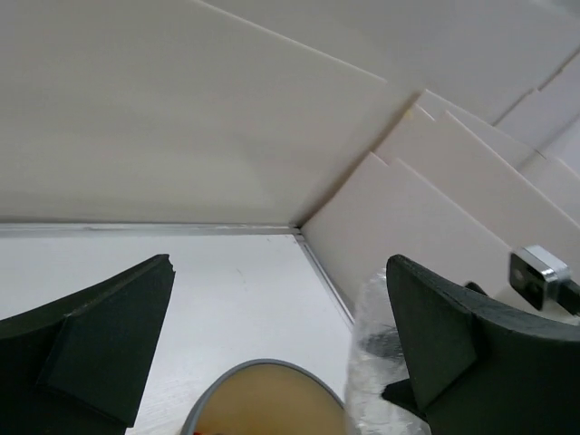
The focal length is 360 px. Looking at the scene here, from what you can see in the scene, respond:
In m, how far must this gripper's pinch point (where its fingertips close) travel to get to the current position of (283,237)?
0.935

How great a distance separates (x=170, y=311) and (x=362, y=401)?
1.682ft

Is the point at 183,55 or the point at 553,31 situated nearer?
the point at 183,55

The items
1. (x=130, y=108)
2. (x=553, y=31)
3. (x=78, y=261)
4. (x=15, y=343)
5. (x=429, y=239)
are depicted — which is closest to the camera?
(x=15, y=343)

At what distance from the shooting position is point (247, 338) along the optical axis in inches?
29.90

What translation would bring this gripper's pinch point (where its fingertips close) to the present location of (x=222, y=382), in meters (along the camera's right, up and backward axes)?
(-0.074, -0.166, -0.253)

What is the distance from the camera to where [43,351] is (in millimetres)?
73

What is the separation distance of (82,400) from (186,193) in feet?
2.587

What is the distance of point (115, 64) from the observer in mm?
555

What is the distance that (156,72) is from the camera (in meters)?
0.595

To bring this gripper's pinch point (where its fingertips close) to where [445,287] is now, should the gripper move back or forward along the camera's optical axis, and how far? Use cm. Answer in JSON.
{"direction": "back", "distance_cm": 4.8}

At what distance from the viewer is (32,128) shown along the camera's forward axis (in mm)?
566

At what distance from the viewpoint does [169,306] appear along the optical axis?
0.711 meters

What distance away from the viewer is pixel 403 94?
0.953m

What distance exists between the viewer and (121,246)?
0.747 m

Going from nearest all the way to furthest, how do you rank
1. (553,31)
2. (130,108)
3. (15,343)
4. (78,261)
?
(15,343) → (130,108) → (78,261) → (553,31)

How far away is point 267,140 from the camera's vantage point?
2.747ft

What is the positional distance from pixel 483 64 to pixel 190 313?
3.424 feet

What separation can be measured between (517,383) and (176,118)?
707mm

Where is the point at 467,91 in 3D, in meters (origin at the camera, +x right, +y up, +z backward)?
(0.540, 0.404, -1.087)

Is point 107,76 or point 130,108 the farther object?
point 130,108

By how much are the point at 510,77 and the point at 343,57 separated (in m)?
0.719

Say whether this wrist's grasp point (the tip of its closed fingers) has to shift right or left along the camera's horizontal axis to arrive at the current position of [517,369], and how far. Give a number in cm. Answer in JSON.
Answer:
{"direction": "right", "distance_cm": 4.6}

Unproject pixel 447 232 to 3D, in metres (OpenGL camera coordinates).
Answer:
(0.391, -0.025, -0.894)

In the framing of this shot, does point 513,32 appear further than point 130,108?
Yes

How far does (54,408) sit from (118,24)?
58.8cm

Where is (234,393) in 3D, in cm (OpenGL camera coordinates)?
(-7.7, -22.7, -46.7)
